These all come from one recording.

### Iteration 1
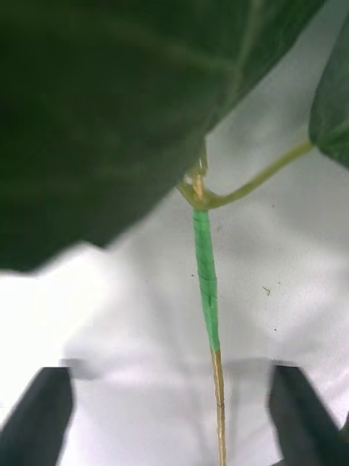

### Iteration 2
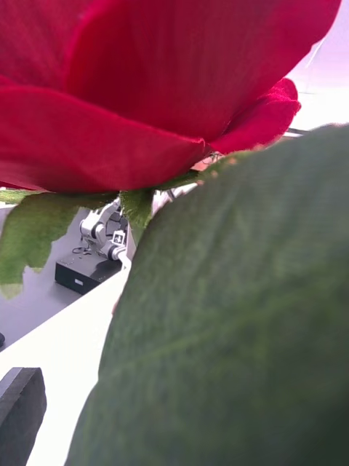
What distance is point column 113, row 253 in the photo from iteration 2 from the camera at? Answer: 98.0 inches.
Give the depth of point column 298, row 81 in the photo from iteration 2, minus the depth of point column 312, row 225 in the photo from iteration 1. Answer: 171.4 inches.
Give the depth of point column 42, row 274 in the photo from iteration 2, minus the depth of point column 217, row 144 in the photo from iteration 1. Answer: 97.0 inches.
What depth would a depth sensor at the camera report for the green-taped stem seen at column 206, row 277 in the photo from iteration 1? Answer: 3.5 inches.
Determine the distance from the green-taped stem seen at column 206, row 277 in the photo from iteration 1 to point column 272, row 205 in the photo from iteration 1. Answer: 1.2 inches.
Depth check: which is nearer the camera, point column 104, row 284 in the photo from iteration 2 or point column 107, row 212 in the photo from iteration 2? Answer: Point column 104, row 284 in the photo from iteration 2.
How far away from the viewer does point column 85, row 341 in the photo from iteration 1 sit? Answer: 4.0 inches.
